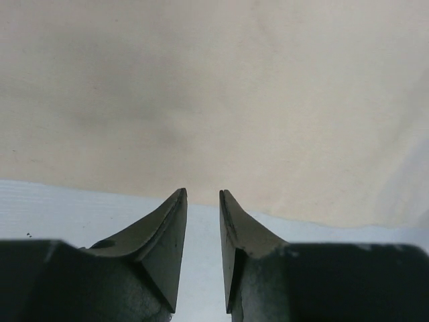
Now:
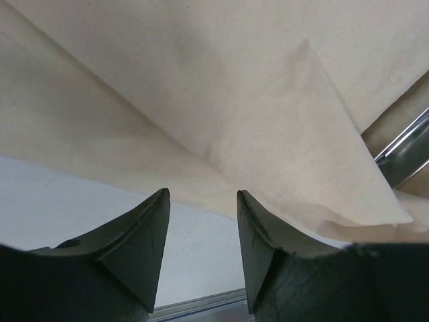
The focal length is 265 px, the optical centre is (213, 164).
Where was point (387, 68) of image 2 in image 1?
[374, 100]
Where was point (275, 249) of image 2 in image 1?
on the gripper
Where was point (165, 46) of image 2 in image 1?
[167, 112]
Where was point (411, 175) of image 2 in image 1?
out of view
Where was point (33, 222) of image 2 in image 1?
hidden
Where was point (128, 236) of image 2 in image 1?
on the gripper
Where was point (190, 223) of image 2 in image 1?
[210, 255]
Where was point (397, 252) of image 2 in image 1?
on the gripper
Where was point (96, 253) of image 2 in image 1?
on the gripper
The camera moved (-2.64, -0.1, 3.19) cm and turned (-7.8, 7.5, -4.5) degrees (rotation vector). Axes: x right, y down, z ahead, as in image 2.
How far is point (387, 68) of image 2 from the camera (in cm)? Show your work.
Same point in image 1: (374, 100)
Lens distortion: small
With the camera's turn undone = (374, 100) rotated by (7.8, -7.5, 4.5) degrees = (340, 78)
Shift in x = 340 - 387 = -47 px
Pixels from centre = 340 - 213 = 127 px
Depth = (focal length * move right - pixels from centre * move ahead) / shift = (265 * (-2.64) - 127 * 3.19) / (-47) = (-699.6 - 405.13) / (-47) = -1104.73 / (-47) = 23.5 cm
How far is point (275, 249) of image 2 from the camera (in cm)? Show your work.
Same point in image 1: it moves with the camera, so can't triangulate
Estimated depth: about 6.6 cm
